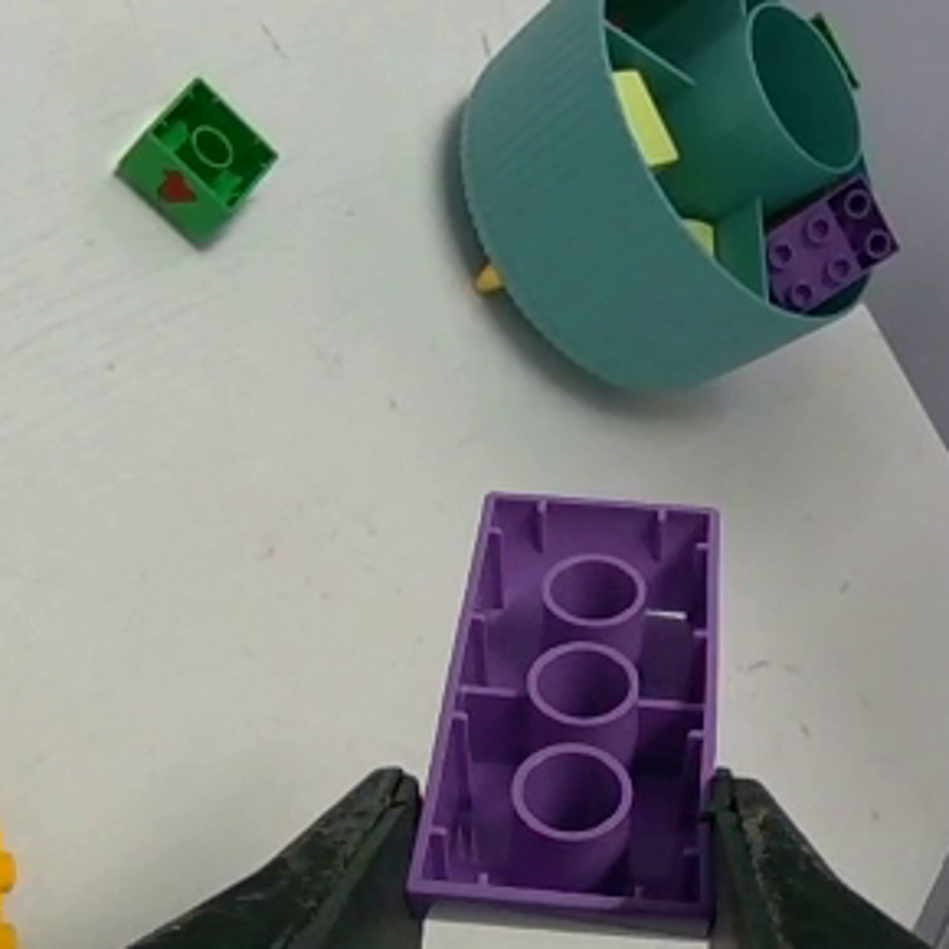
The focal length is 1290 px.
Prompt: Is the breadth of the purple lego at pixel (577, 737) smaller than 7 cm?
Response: yes

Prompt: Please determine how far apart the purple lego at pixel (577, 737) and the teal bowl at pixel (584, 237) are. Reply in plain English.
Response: That's roughly 31.6 cm.

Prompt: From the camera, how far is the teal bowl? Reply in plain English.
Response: Looks like 42.8 cm.

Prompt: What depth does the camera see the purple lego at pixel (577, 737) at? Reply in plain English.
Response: 15.1 cm or so.

